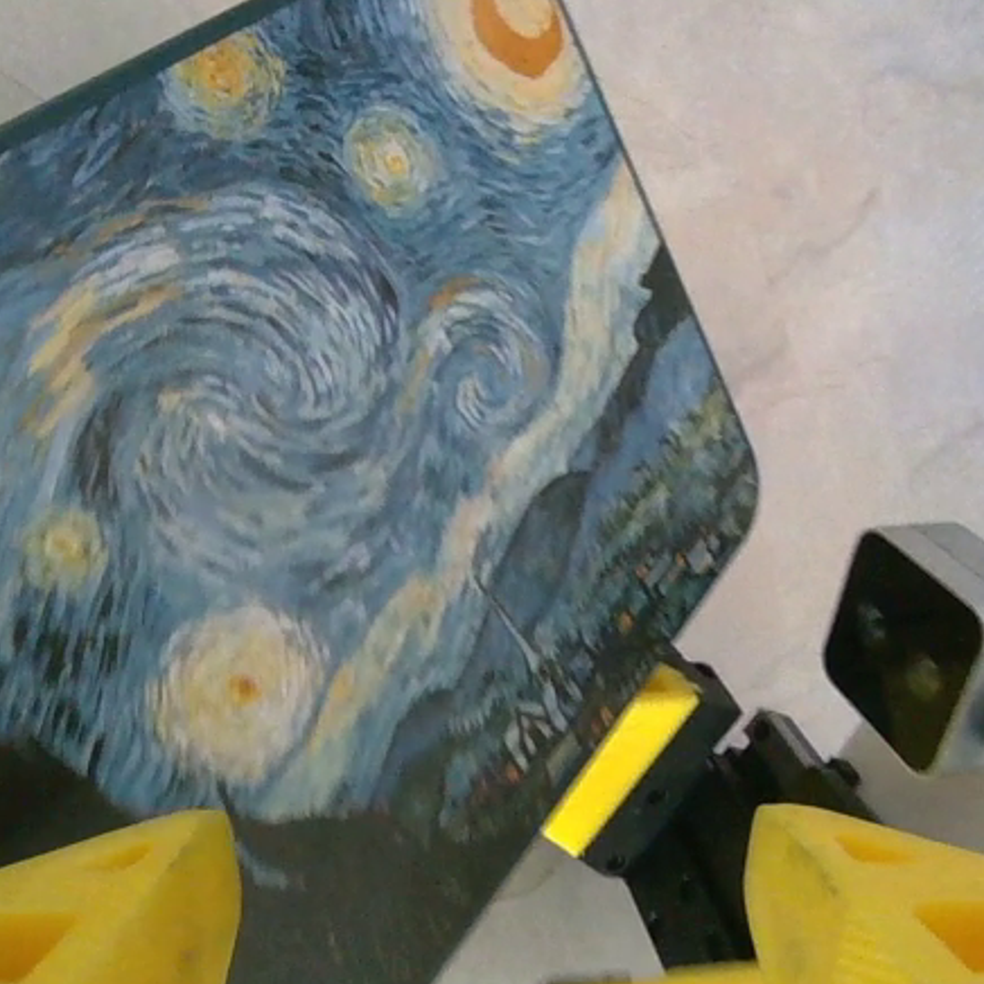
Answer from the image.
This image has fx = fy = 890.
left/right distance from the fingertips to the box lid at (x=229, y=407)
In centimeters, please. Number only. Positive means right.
-3.3

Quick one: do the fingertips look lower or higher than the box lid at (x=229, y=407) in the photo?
lower

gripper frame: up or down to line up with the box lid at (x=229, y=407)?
up

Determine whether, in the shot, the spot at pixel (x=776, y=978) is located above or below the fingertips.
below

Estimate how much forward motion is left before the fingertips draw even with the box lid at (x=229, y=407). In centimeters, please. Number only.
3.9

